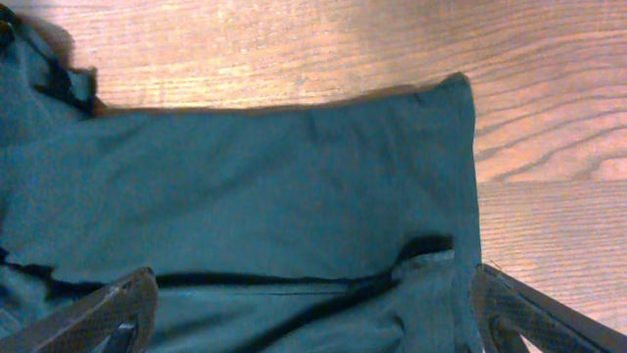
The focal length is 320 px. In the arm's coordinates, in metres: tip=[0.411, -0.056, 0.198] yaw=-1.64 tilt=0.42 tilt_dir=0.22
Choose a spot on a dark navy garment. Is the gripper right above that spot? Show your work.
Dark navy garment: at (295, 214)
Going straight down, the gripper lands at: (339, 207)
Offset right in the picture ≈ -0.042 m
Offset up in the picture ≈ -0.008 m
Picture right, in the arm's axes = (cos(yaw), sin(yaw)) = (cos(-1.64), sin(-1.64)) = (-0.069, -0.998)
Picture up, in the arm's axes = (-sin(yaw), cos(yaw)) = (0.998, -0.069)
Move = offset right × picture right + offset up × picture up = -0.042 × (-0.069, -0.998) + (-0.008) × (0.998, -0.069) = (-0.005, 0.042) m
Target = tip + move = (0.411, -0.056) + (-0.005, 0.042) = (0.406, -0.014) m
Length of the move = √((-0.005)² + 0.042²) = 0.042 m
Lined up (within 0.02 m)? 0.042 ≥ 0.02, so no
